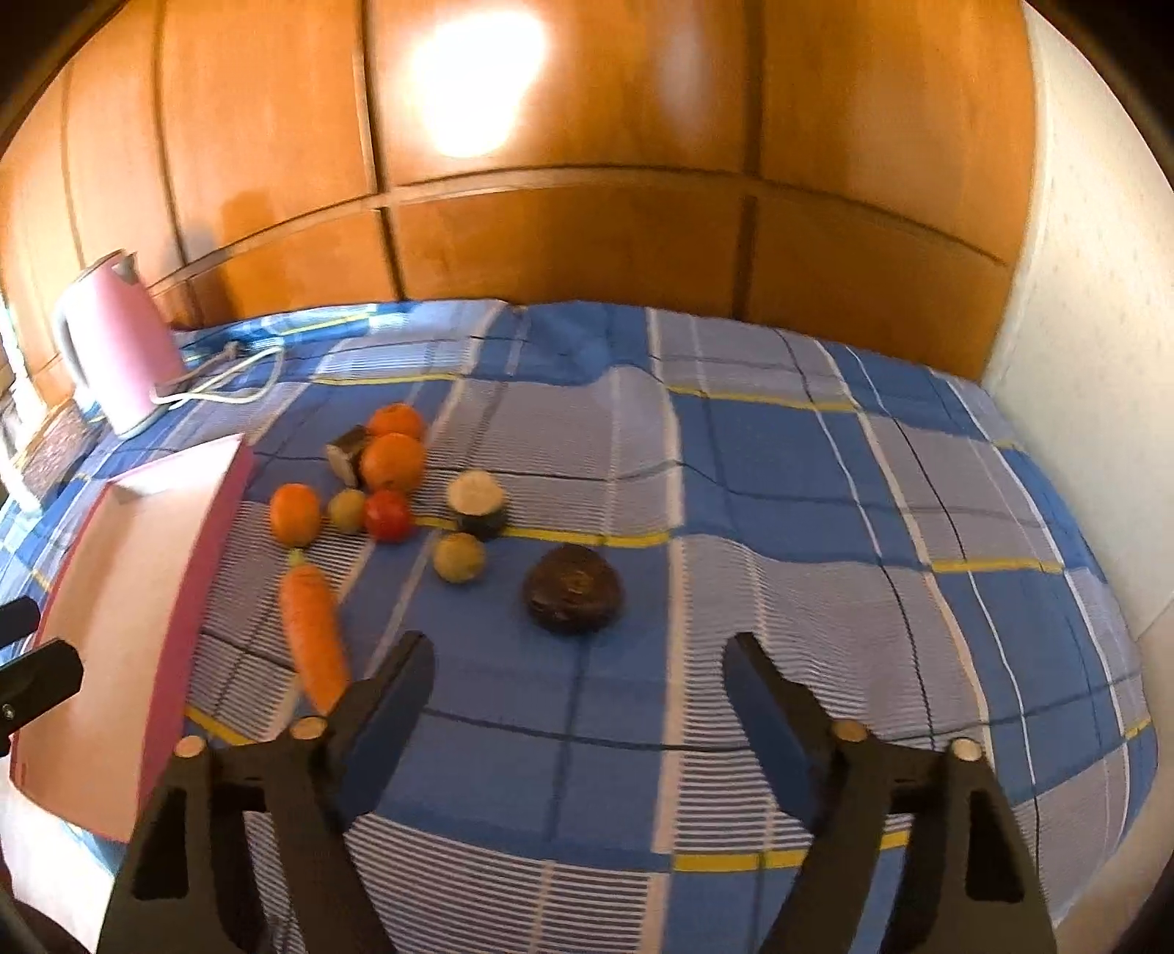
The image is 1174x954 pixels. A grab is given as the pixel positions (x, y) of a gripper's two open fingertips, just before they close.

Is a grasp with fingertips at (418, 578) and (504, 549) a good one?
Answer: Yes

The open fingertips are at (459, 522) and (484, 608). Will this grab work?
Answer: No

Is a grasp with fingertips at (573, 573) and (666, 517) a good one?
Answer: No

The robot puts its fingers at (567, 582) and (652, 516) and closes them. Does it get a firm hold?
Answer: No

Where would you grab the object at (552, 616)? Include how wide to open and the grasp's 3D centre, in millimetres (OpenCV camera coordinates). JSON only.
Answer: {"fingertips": [[501, 601], [643, 593]], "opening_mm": 65, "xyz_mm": [-3, 40, 203]}

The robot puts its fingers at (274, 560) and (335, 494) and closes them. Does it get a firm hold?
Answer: Yes

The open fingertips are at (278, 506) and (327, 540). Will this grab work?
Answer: Yes

